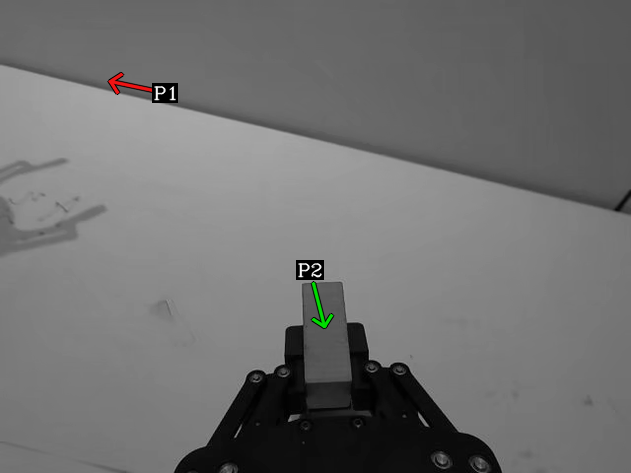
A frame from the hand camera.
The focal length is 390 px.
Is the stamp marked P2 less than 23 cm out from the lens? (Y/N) Y.
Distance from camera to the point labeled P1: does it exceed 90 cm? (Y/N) N.
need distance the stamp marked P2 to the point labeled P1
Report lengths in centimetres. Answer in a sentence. The segment joining the stamp marked P2 and the point labeled P1 has a length of 41.2 cm.
